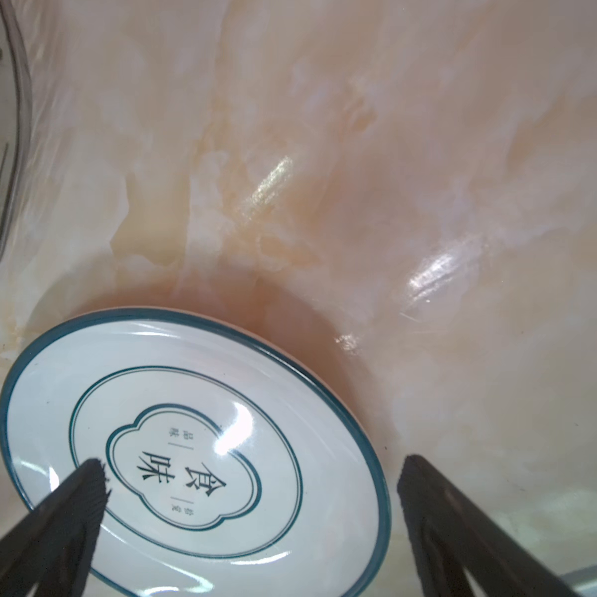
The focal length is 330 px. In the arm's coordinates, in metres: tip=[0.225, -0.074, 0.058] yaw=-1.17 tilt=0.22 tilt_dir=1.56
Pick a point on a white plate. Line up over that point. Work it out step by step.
White plate: pixel (248, 504)
Where the gripper would land: (267, 388)
Gap right in the image: about -0.010 m
Gap up in the image: about -0.073 m
Image right, in the arm's axes = (cos(yaw), sin(yaw)) = (cos(-1.17), sin(-1.17)) = (0.390, -0.921)
Image up, in the arm's axes = (-sin(yaw), cos(yaw)) = (0.921, 0.390)
Move = gap right * image right + gap up * image up = -0.010 * (0.390, -0.921) + (-0.073) * (0.921, 0.390) = (-0.071, -0.019) m
Goal = tip + move = (0.225, -0.074) + (-0.071, -0.019) = (0.154, -0.093) m
Distance to move = sqrt((-0.071)^2 + (-0.019)^2) = 0.073 m
Lined up to begin with (within 0.02 m)? 0.073 >= 0.02, so no
